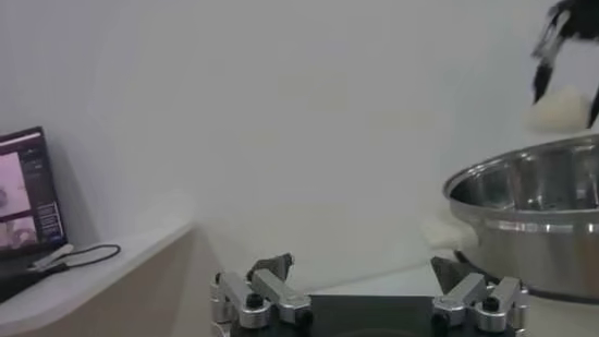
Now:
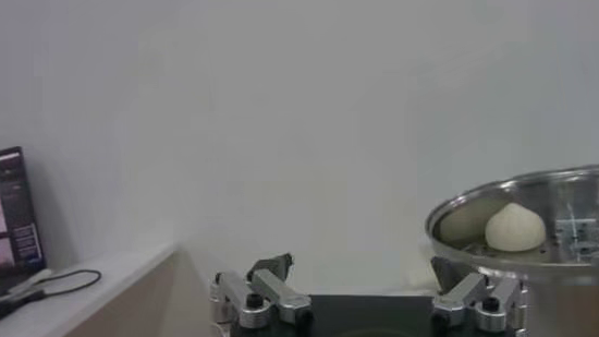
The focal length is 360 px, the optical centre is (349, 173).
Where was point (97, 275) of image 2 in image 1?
[116, 248]
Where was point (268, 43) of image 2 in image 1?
[280, 19]
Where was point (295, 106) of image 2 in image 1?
[308, 83]
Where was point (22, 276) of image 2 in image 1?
[45, 252]
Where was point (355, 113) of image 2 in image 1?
[368, 89]
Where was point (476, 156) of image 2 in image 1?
[492, 131]
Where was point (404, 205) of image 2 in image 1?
[418, 182]
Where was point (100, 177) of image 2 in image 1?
[118, 156]
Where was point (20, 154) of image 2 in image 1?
[41, 134]
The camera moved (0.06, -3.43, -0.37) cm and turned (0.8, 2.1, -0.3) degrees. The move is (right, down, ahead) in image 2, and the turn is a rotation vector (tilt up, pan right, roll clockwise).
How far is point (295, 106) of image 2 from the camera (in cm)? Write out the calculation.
Match in image 1: (308, 83)
Lens distortion: small
With the camera's turn undone = (308, 83) rotated by (-0.8, -2.1, 0.3) degrees = (295, 88)
Parallax in y = 88 − 106 = -18 px
Pixels from centre = 88 − 173 = -85 px
Depth = (focal length × move down − pixels from centre × move ahead) ÷ parallax = (360 × (-3.43) − (-85) × (-0.37)) ÷ (-18) = (-1234.8 − 31.45) ÷ (-18) = -1266.25 ÷ (-18) = 70.3 cm
